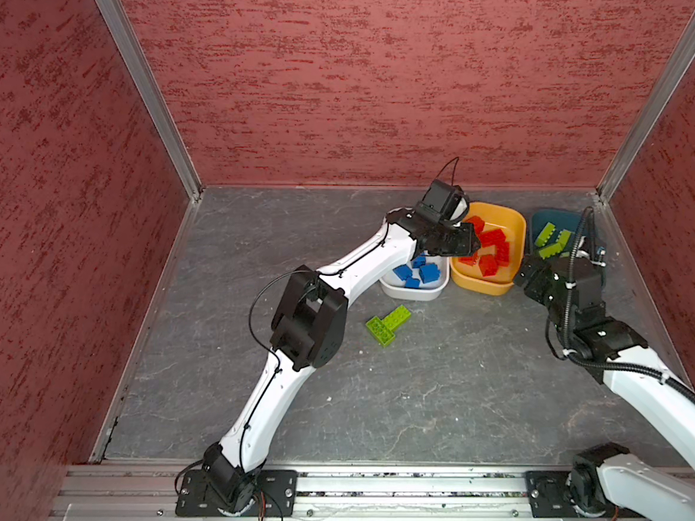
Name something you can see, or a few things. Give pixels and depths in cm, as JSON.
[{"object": "green lego brick", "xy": [563, 241], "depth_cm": 108.8}, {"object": "green lego brick long", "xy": [396, 318], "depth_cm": 96.3}, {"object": "narrow green lego brick", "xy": [380, 330], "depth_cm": 94.2}]
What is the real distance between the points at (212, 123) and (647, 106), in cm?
108.2
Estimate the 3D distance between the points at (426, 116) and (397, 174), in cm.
21.3
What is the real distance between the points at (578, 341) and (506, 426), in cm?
32.4
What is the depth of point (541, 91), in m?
1.027
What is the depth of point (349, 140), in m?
1.140
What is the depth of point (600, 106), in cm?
106.6
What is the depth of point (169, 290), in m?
1.040
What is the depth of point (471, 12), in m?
0.880
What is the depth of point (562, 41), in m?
0.934
